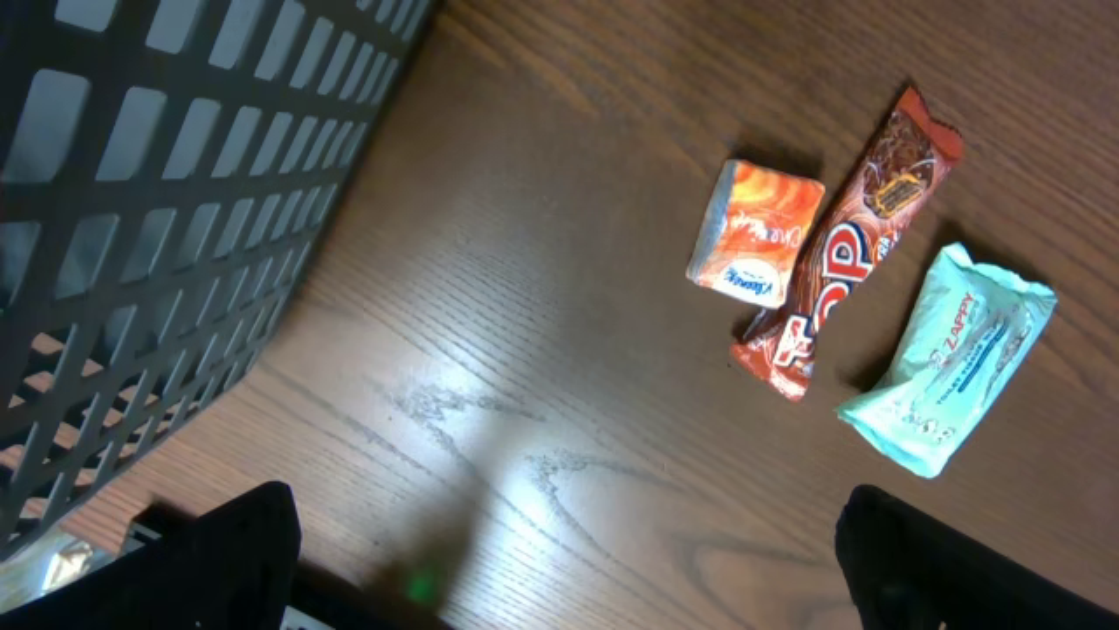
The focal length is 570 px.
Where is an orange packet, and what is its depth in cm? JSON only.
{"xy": [763, 203], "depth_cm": 30.9}
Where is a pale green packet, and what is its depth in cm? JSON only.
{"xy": [981, 312], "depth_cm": 30.8}
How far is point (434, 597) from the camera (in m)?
0.418
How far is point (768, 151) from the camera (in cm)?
33.3
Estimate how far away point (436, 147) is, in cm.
34.6
